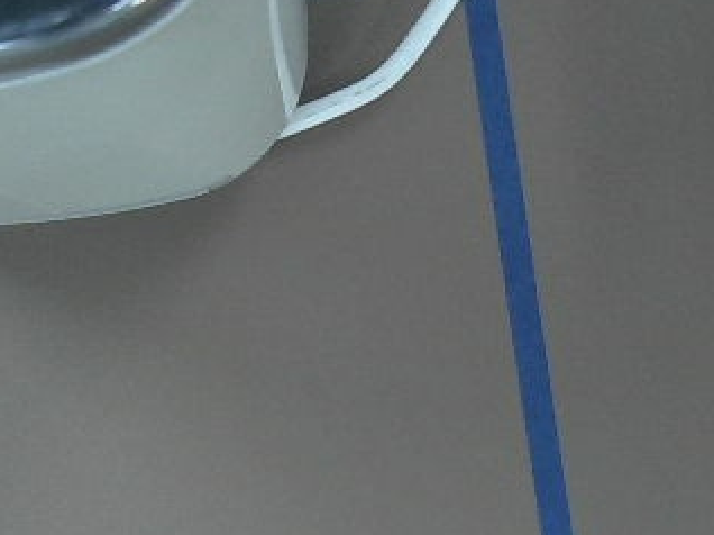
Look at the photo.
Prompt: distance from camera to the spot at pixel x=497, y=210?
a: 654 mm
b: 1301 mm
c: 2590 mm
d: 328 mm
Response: d

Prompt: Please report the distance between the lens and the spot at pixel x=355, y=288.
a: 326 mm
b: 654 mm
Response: a

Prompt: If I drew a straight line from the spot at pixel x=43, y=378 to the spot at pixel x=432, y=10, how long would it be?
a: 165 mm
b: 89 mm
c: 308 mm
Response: a

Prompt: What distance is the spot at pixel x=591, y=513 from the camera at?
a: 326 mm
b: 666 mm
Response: a

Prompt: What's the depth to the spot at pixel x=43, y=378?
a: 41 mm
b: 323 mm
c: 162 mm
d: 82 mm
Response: b

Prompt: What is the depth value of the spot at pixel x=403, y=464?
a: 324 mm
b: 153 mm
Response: a

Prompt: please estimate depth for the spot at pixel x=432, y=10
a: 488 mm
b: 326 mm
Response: b

